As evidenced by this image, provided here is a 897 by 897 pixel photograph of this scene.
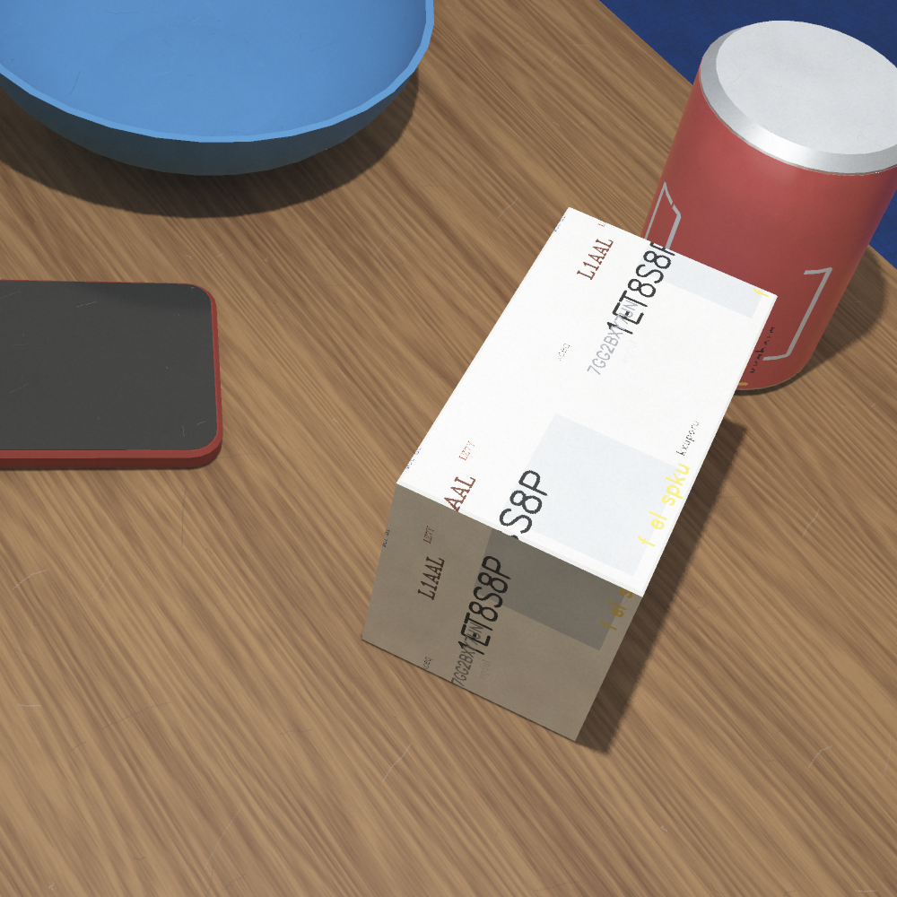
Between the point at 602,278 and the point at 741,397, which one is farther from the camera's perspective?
the point at 741,397

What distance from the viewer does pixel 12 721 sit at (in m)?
0.430

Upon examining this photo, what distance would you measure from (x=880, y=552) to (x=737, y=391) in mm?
78

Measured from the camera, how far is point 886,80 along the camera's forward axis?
0.499m

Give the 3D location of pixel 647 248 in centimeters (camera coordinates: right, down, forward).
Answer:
(6.1, -6.1, 47.6)

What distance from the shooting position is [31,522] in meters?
0.472

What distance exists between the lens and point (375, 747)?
1.454ft

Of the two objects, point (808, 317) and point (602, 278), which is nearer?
point (602, 278)

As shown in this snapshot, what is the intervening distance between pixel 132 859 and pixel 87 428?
0.142m

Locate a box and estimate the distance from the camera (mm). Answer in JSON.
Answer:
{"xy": [561, 470], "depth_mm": 415}

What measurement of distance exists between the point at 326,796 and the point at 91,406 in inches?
5.88

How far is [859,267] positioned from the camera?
60.8cm

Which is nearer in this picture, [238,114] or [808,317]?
[808,317]

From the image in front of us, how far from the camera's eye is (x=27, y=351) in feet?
1.651

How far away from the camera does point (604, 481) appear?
41.5 centimetres

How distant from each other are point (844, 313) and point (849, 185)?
12.1 cm

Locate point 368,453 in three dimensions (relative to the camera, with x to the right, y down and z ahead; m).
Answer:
(-0.026, 0.002, 0.510)

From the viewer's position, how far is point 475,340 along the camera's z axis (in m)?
0.550
